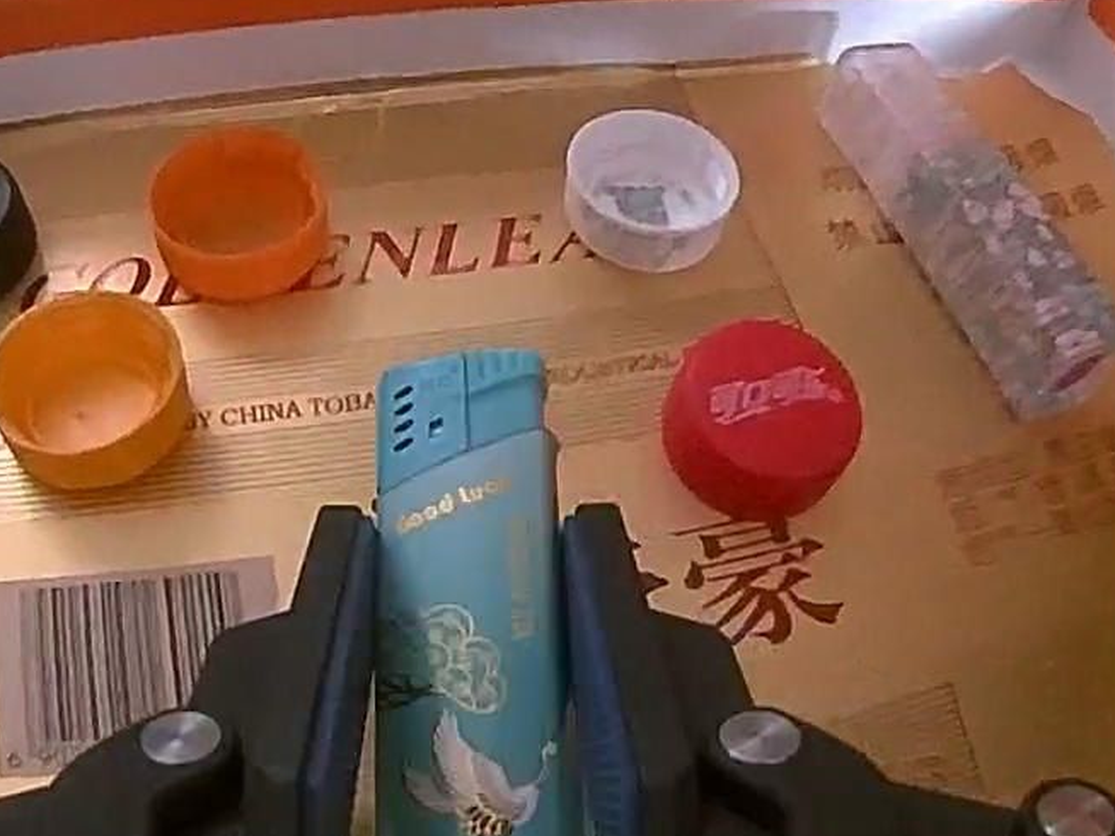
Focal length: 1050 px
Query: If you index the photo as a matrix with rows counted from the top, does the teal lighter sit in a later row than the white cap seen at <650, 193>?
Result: yes
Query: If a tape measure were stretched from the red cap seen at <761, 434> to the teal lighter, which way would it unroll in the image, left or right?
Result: left
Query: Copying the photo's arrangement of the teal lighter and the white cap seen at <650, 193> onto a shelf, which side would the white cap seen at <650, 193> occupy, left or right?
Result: right
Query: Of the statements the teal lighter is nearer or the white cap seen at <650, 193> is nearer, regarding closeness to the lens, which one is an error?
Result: the white cap is nearer
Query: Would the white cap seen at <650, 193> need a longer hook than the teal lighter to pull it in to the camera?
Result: yes
